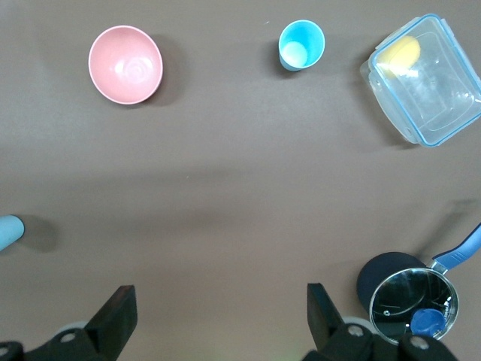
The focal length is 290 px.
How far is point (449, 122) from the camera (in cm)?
51.5
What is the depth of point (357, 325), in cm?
10.6
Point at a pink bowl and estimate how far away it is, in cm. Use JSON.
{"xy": [125, 68], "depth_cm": 55.8}
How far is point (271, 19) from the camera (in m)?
0.55
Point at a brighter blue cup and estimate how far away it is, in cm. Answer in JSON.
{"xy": [301, 40], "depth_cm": 53.8}
